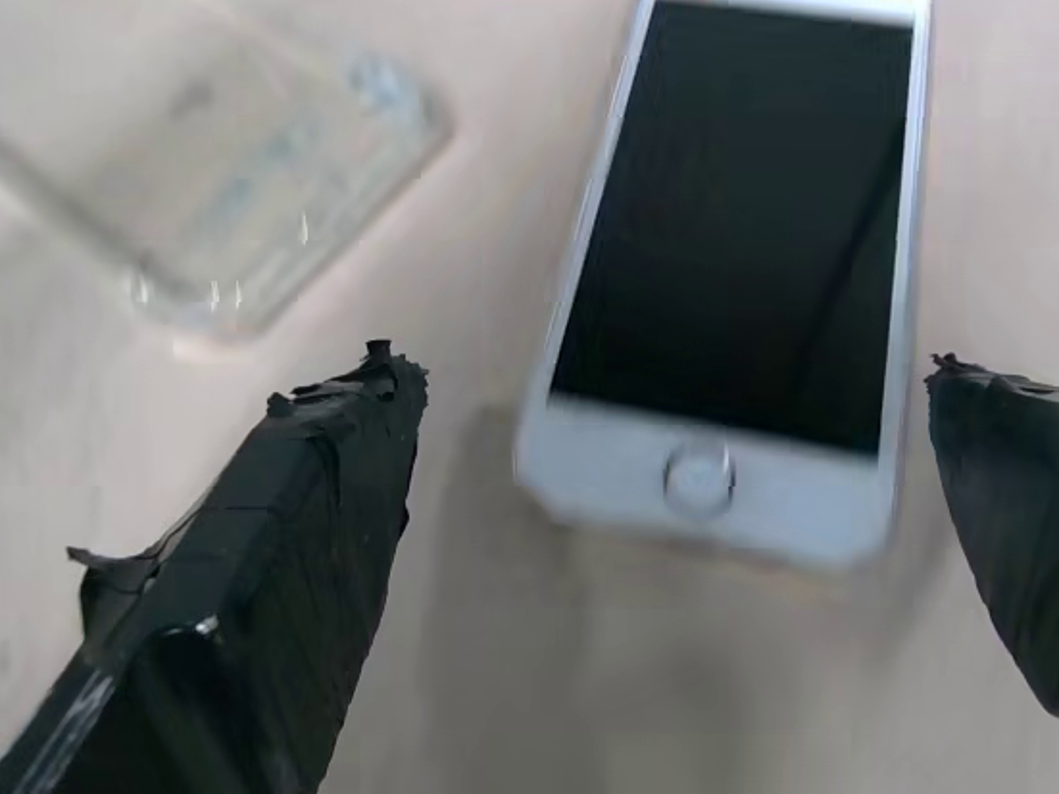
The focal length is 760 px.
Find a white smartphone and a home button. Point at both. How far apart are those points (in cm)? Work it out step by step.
White smartphone: at (717, 391), depth ≈ 11.3 cm
Home button: at (696, 471), depth ≈ 10.9 cm
Offset across the image ≈ 1.2 cm
Depth offset = 11.3 - 10.9 = 0.4 cm
Distance = √(offset across the image² + depth offset²) = √(1.2² + 0.4²) = 1.3 cm
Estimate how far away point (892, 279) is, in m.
0.121
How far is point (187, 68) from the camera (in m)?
0.156
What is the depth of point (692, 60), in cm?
14.3
